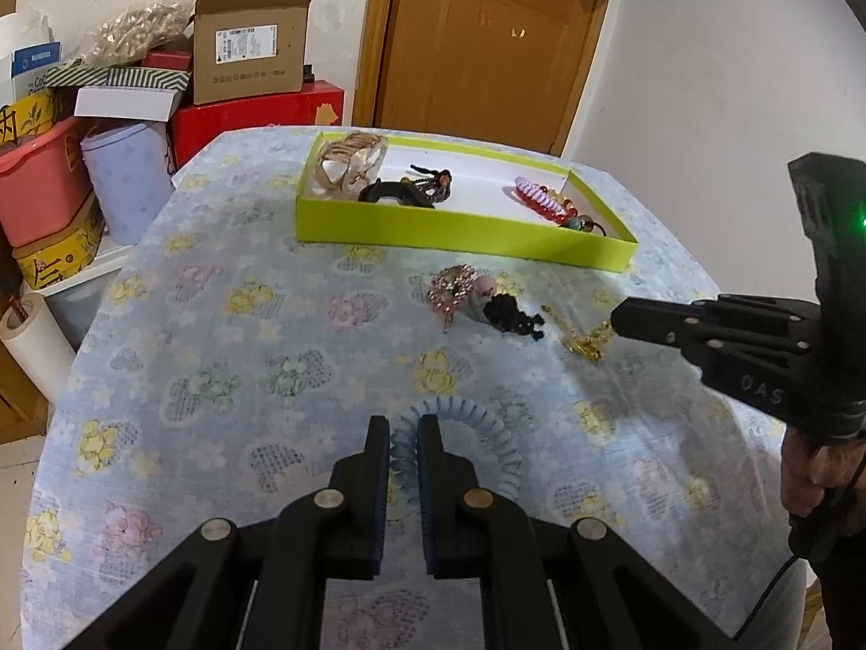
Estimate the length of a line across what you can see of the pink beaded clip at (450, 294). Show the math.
Real size ≈ 2.4 cm
Edges: (430, 282), (463, 302)
Size in the image = √((463 - 430)² + (302 - 282)²) = 39 px
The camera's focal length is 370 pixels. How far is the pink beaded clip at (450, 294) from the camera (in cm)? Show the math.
Depth = focal length · real size / size in the image = 370 · 2.4 / 39 = 22.8 cm
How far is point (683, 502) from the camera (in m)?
0.141
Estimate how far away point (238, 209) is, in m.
0.262
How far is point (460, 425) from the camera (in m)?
0.150
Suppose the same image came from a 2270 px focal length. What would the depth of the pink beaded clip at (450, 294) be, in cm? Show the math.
Depth = focal length · real size / size in the image = 2270 · 2.4 / 39 = 139.7 cm
